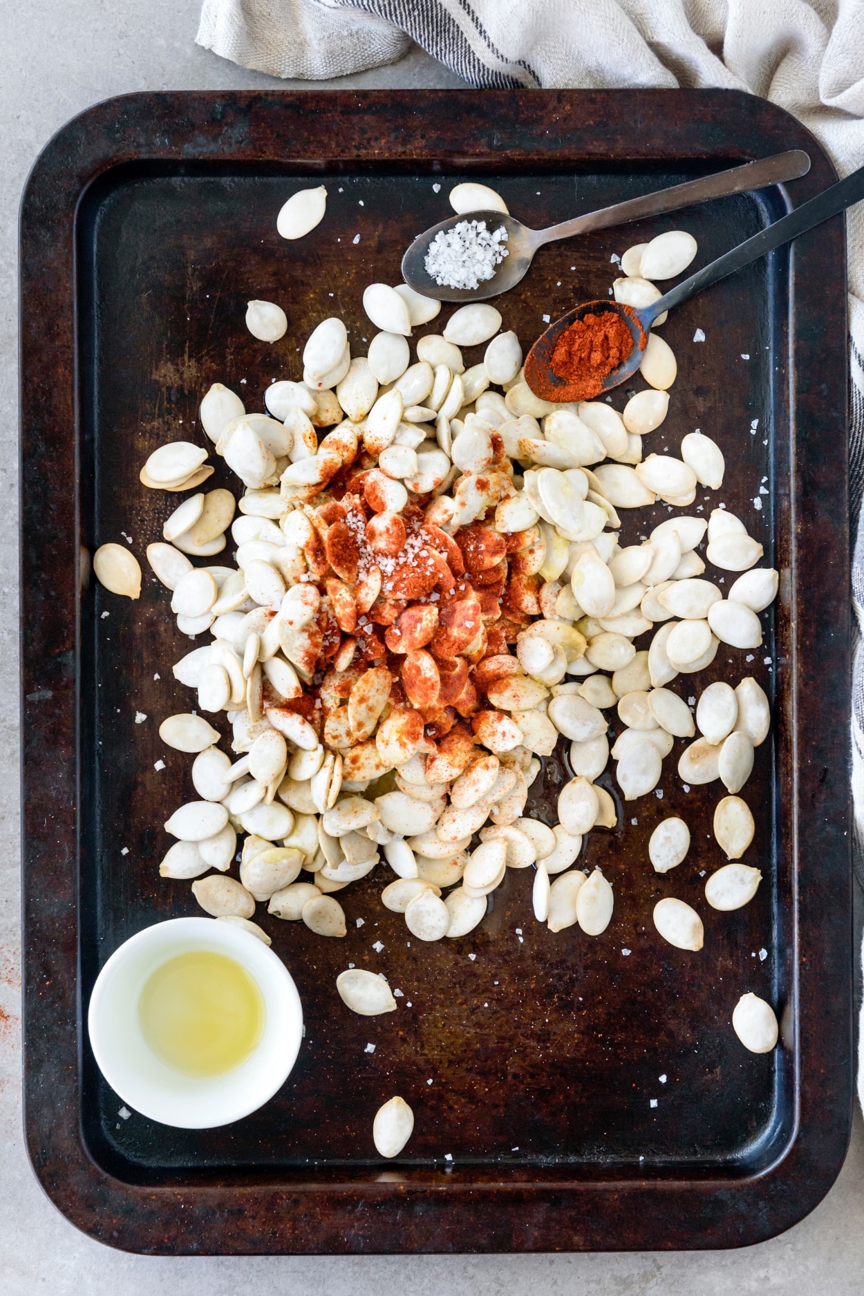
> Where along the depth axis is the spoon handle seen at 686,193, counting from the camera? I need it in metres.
0.396 m or so.
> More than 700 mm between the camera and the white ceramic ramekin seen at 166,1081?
no
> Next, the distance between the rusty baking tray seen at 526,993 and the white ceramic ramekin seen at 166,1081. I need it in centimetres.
roughly 12.4 cm
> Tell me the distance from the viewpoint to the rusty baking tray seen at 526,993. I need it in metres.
The depth is 0.410 m.
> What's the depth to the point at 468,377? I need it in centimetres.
Approximately 40.5 cm.
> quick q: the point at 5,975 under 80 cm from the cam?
yes
